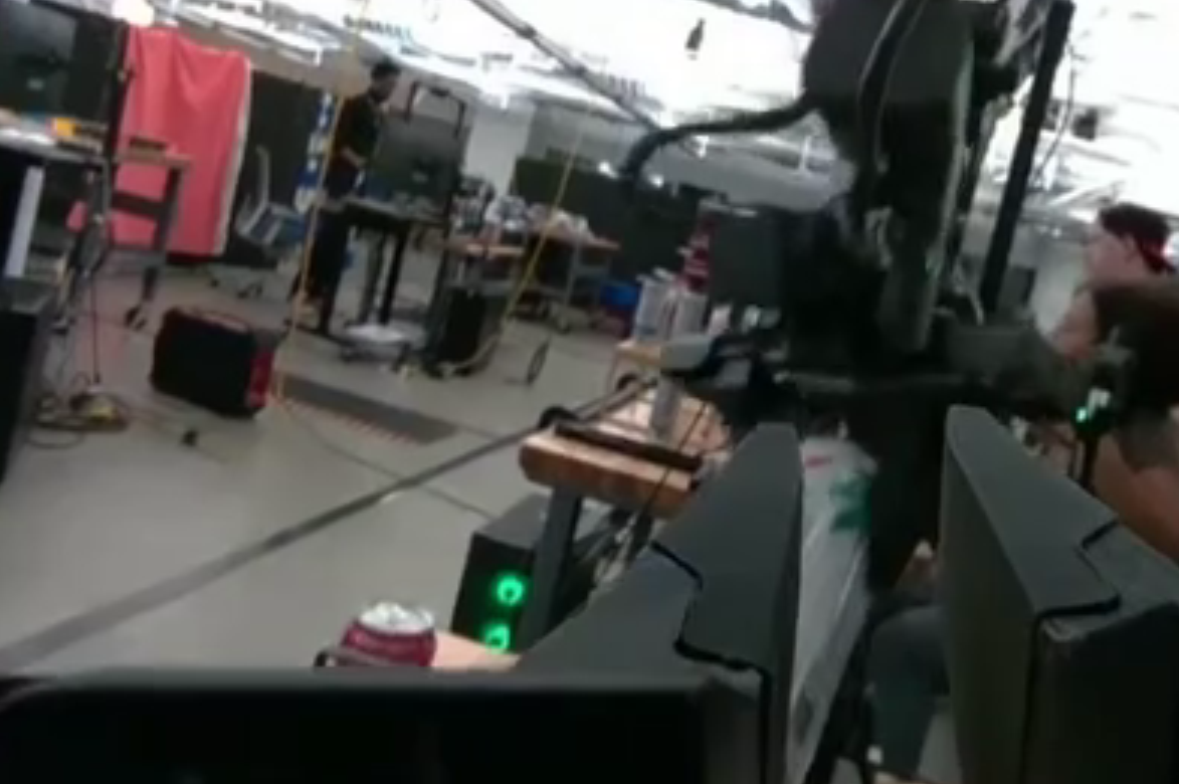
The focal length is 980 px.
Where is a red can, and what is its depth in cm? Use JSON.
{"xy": [393, 628], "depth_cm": 66.2}
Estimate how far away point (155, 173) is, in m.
5.319
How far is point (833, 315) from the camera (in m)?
0.399
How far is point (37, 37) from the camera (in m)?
3.866
